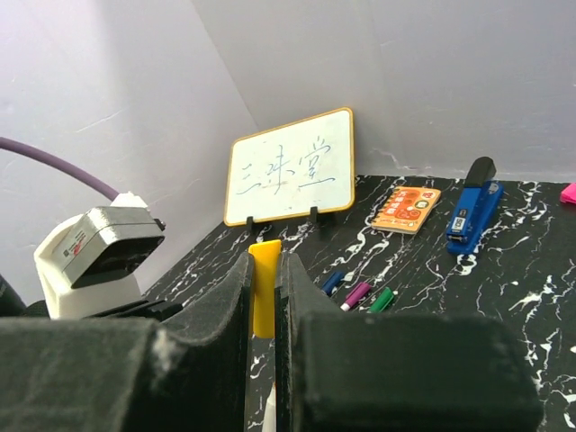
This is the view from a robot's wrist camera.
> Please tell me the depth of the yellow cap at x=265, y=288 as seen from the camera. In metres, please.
0.141 m
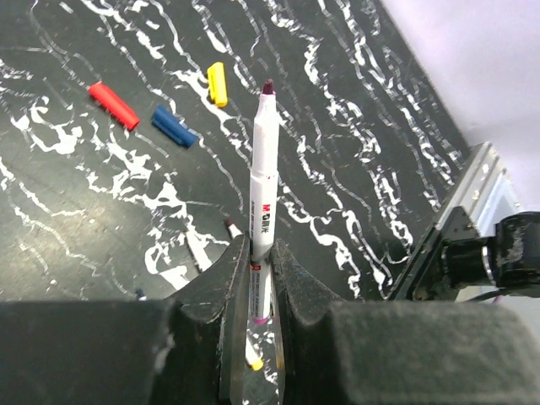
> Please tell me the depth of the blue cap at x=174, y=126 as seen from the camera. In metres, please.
0.280 m
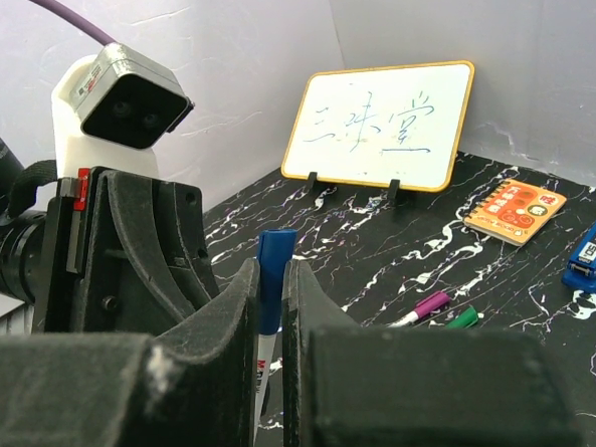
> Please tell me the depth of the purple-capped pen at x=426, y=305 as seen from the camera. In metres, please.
0.426 m
